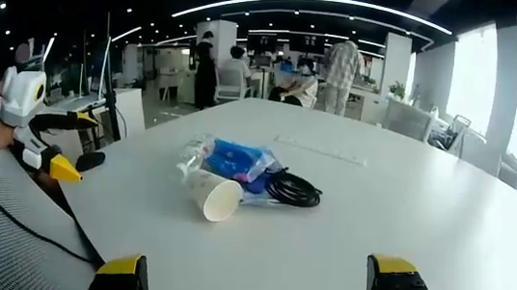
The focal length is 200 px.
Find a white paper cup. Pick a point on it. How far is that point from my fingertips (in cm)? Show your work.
Where the fingertips would meet: pixel (272, 254), depth ≈ 12.8 cm
White paper cup: pixel (217, 194), depth ≈ 30.9 cm
Ahead = object depth - fingertip depth = 30.9 - 12.8 = 18.1 cm
Right of the fingertips ≈ -7.0 cm
Down from the fingertips ≈ -2.0 cm
Straight-line distance = √(ahead² + right² + down²) = √(18.1² + (-7.0)² + (-2.0)²) = 19.5 cm
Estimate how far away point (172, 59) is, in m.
4.95
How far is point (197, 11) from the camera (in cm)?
423.6
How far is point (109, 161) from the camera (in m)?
0.47
